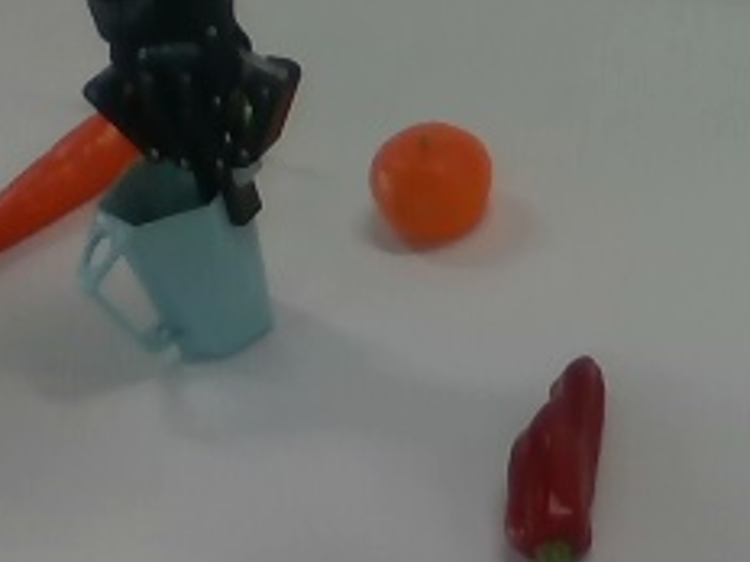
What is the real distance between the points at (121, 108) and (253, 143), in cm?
8.4
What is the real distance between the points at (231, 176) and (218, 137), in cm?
2.9
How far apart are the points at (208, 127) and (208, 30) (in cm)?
5.8
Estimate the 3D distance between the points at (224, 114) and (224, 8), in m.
0.07
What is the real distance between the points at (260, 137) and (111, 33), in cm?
9.7
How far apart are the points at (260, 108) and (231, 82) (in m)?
0.02
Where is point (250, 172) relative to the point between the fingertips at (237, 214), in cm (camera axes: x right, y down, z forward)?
1.1, -2.5, -1.7
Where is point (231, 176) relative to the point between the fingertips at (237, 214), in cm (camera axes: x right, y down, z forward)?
0.2, -2.3, -2.5
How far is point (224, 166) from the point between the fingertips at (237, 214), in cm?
4.4
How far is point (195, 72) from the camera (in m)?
1.06
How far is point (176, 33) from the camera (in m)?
1.03
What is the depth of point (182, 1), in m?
1.03
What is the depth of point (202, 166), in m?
1.10
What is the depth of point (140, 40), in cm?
103.2
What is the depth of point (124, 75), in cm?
108.5
